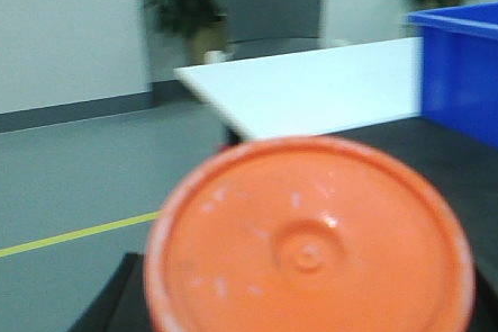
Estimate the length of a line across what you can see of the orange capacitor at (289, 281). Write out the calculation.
Physical size ~ 5.0 cm
Edges: (145, 281), (474, 281)
Size in the image = 474 - 145 = 329 px
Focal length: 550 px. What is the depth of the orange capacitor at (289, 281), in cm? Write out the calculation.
Depth = focal length * physical size / size in the image = 550 * 5.0 / 329 = 8.4 cm
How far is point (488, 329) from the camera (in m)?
0.09
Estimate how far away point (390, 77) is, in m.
1.22
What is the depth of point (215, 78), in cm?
127.9
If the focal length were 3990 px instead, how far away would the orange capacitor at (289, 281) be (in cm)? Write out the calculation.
Depth = focal length * physical size / size in the image = 3990 * 5.0 / 329 = 60.6 cm
